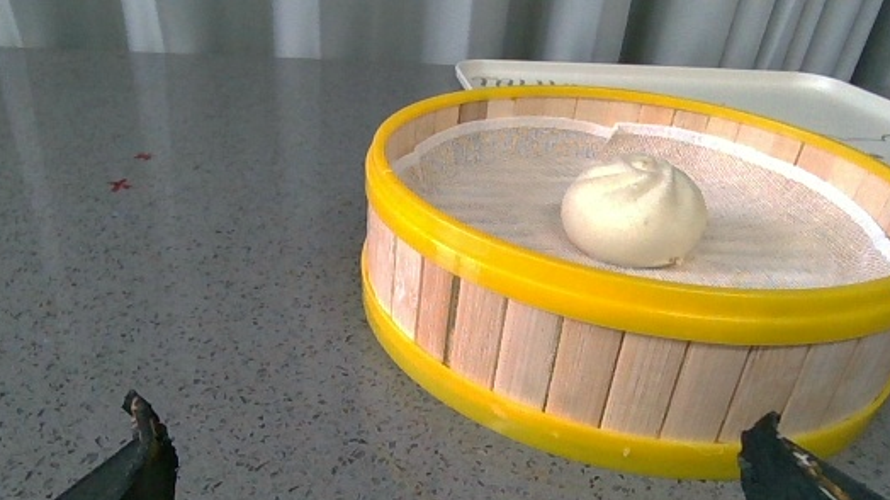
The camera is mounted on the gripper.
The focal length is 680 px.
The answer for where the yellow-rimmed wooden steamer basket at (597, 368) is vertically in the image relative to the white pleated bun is down.
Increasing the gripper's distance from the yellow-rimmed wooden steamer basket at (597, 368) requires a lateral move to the left.
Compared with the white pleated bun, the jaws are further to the left in the image.
